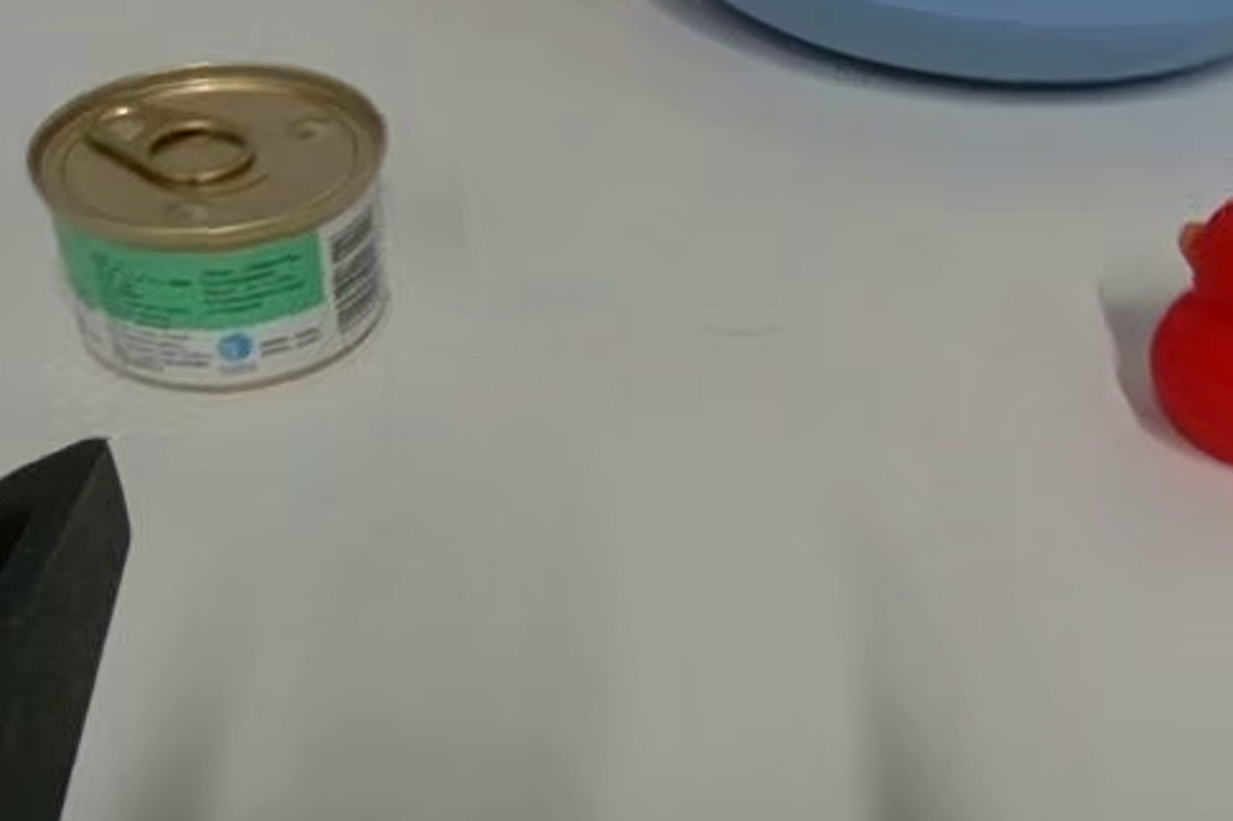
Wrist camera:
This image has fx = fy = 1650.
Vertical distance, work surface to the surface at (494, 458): 0.0 inches
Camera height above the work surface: 7.2 inches
